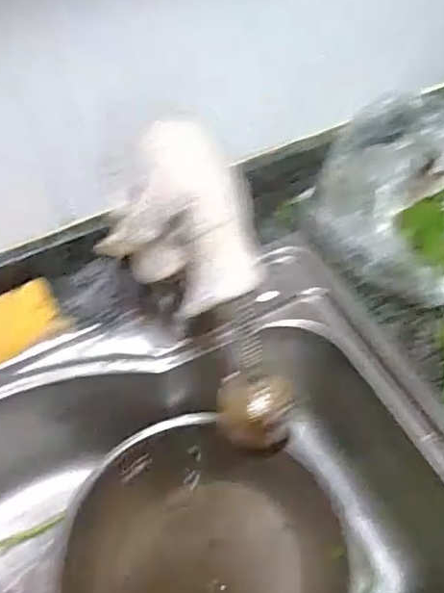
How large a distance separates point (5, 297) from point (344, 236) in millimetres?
340

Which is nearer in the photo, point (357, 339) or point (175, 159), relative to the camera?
point (175, 159)

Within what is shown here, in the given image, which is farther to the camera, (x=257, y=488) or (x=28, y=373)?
(x=257, y=488)

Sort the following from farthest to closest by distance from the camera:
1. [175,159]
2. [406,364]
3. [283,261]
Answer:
[283,261], [406,364], [175,159]

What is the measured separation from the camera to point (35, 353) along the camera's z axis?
23.17 inches

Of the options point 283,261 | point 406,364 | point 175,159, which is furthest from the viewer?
point 283,261

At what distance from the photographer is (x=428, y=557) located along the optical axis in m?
0.64

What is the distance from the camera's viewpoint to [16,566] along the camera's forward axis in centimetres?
64.6

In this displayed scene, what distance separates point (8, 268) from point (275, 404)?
1.107ft

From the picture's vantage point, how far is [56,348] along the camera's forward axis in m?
0.60

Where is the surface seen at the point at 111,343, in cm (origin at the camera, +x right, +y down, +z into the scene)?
(-11.4, 4.8, 60.2)

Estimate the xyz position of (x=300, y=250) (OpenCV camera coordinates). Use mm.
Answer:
(85, -50, 645)

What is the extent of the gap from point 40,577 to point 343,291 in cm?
45.4

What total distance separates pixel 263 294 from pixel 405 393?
173 mm

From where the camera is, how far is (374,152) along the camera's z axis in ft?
2.03

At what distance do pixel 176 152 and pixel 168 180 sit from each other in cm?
1.6

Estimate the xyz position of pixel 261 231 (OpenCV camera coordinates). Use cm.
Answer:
(4.5, -7.4, 67.2)

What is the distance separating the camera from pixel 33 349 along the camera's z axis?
0.59 meters

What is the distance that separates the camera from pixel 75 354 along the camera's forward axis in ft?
1.96

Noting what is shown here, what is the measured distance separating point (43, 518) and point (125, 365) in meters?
0.22

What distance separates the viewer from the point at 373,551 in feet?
2.04

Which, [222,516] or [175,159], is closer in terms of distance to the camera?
[175,159]

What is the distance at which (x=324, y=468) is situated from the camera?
656mm
